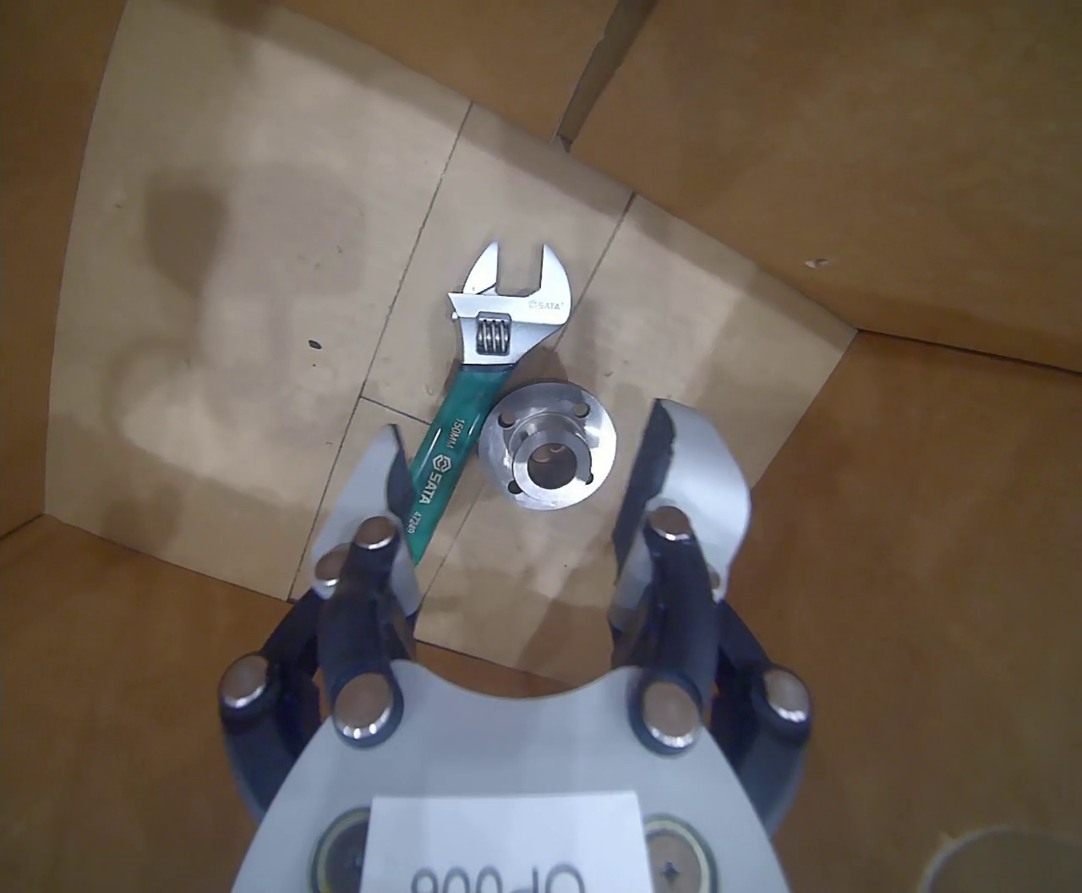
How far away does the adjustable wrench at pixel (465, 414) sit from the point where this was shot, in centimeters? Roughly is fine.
16 centimeters.

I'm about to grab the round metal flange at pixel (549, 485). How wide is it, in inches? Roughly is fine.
2 inches.

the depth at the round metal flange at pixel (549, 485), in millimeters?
158 millimeters.

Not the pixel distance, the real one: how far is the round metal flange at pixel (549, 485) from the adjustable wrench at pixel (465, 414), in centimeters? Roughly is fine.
4 centimeters.

